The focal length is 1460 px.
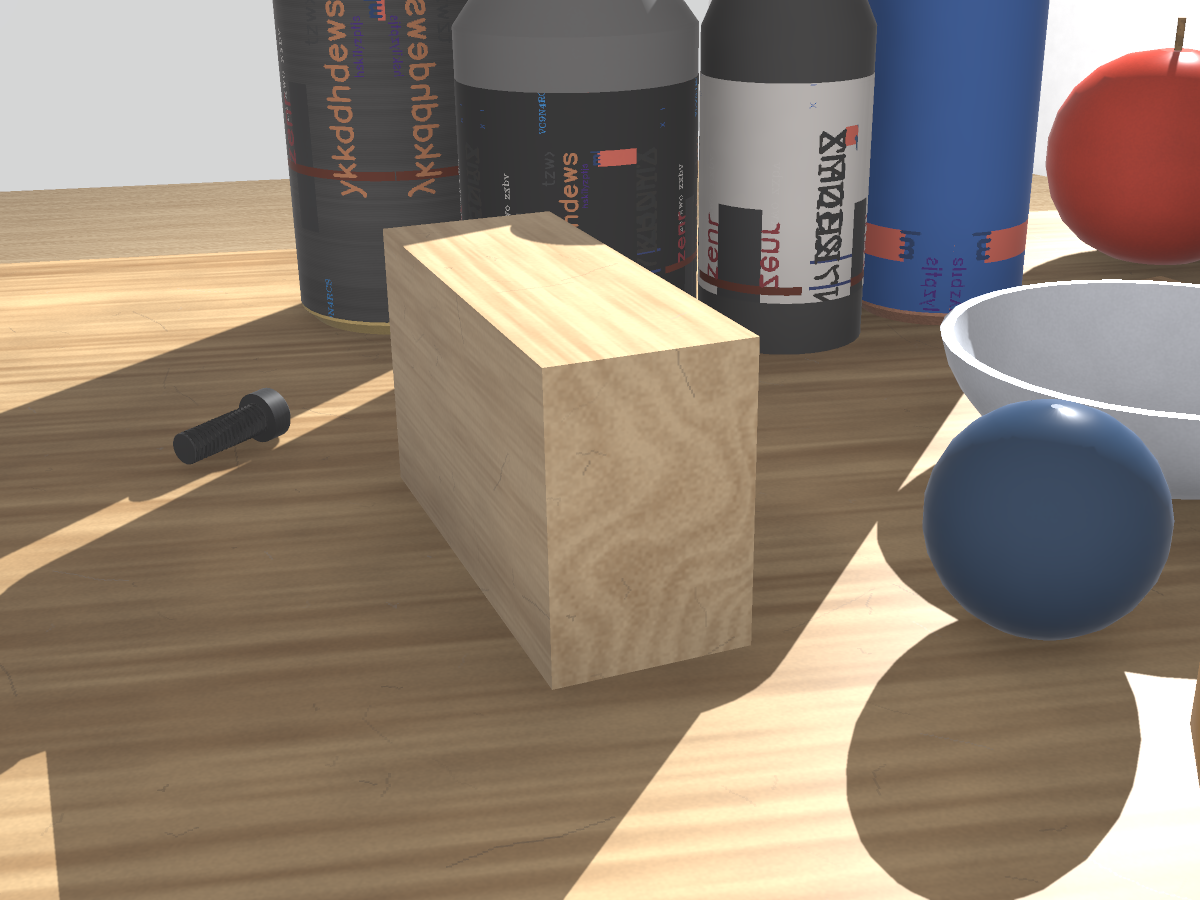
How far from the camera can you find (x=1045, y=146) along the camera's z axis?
15.102 ft

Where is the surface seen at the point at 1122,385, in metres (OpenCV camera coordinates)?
(0.131, -0.016, 0.367)

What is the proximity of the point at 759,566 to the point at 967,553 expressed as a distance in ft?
0.176

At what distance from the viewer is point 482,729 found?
240 mm

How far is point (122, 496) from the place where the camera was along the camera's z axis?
32.9cm

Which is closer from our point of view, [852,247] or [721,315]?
[721,315]

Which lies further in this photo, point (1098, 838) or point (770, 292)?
point (770, 292)

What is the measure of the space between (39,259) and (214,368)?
12.247 ft

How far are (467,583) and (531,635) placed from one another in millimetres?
34

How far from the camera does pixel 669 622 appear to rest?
255mm

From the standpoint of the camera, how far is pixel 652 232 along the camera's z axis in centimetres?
37.5

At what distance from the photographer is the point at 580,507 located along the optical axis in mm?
240

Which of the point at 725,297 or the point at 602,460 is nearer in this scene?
the point at 602,460

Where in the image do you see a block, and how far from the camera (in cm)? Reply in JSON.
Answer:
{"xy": [577, 440], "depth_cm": 23.5}

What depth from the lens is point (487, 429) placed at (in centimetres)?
26.3

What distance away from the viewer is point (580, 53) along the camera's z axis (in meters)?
0.352

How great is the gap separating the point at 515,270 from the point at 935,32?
0.182 metres

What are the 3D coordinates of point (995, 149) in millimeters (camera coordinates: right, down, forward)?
(112, -85, 415)
